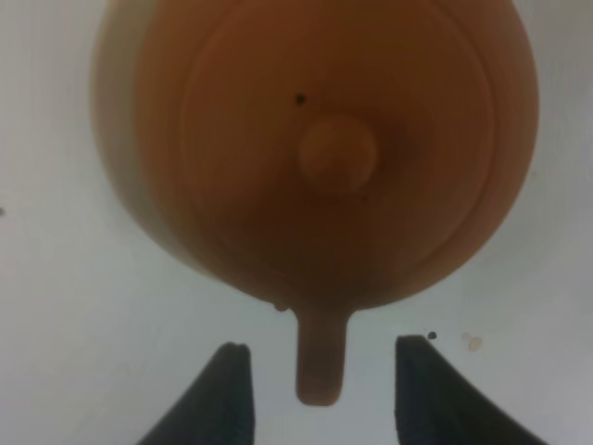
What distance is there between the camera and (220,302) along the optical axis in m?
0.178

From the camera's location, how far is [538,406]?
19.4 cm

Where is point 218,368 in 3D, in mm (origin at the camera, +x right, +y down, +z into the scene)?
(-14, 26, 103)

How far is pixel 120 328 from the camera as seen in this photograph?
0.179 metres

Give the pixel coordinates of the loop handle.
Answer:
[320, 362]

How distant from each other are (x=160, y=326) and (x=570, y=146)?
13.8 centimetres

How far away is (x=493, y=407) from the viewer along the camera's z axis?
0.085 m

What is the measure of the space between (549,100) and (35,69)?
0.484 ft

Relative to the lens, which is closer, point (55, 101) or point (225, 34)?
point (225, 34)

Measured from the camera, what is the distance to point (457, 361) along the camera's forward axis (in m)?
0.187

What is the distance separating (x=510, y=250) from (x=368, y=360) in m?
0.058

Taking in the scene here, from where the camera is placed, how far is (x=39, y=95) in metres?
0.160

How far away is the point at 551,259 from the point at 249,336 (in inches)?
3.92

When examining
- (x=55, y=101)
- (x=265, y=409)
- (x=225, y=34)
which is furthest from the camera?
(x=265, y=409)

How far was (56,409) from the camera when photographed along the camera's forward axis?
0.608 ft

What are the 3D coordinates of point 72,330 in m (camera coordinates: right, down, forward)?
(-0.071, 0.033, 0.179)

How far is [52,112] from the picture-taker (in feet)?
0.529

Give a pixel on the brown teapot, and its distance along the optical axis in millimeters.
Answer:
[334,148], 138 millimeters

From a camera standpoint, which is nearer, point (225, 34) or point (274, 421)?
point (225, 34)
